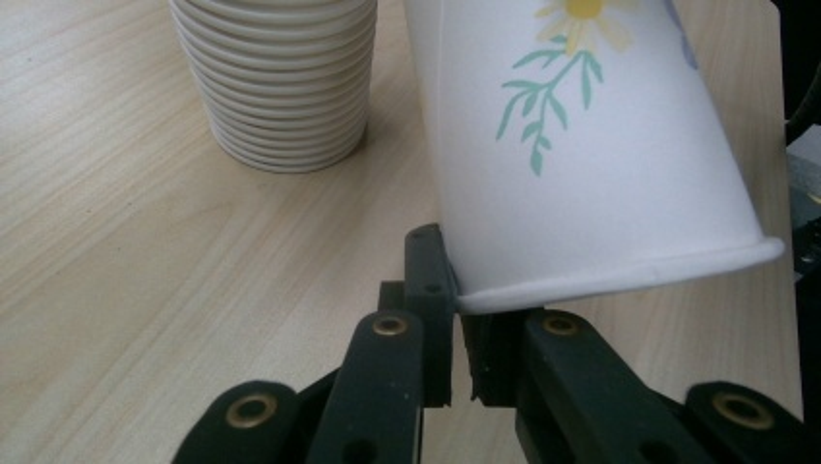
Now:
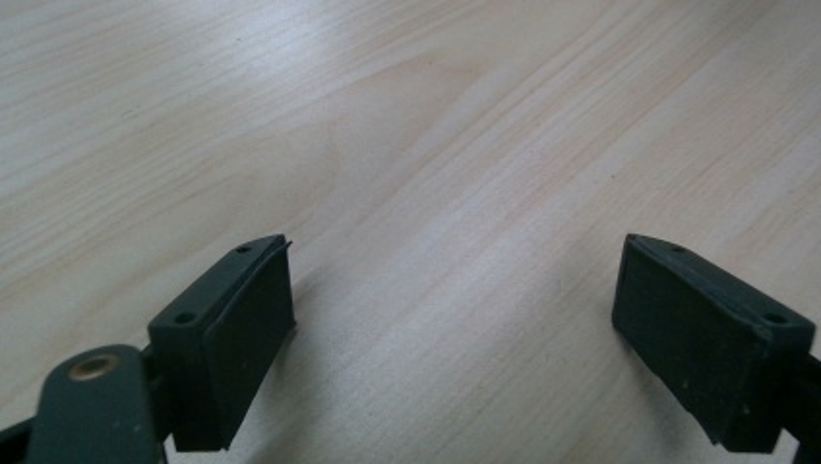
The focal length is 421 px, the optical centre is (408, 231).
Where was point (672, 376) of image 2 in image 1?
on the gripper
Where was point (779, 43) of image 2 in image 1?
[375, 246]
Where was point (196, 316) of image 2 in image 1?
on the gripper
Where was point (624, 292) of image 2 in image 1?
on the gripper
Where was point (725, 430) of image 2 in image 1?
on the gripper
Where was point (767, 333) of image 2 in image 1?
on the gripper
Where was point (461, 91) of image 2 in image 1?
[25, 410]
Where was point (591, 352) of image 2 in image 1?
out of view
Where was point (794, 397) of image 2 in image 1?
on the gripper
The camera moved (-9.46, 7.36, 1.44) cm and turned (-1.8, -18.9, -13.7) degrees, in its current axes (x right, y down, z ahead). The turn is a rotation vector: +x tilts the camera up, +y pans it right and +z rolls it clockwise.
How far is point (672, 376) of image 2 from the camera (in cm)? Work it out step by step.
Match in image 1: it moves with the camera, so can't triangulate
Estimated depth ≈ 7.6 cm
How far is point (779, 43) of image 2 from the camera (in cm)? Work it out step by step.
Match in image 1: (375, 246)
Lens distortion: small
Corrected for the turn = (375, 246) rotated by (1.8, 18.9, 13.7) degrees = (514, 242)
Disparity in x = 514 − 779 = -265 px
Pixels from centre = 514 − 408 = 106 px
Depth = (focal length × move right − pixels from centre × move ahead) / disparity = (421 × (-9.46) − 106 × 1.44) / (-265) = (-3982.66 − 152.64) / (-265) = -4135.3 / (-265) = 15.6 cm
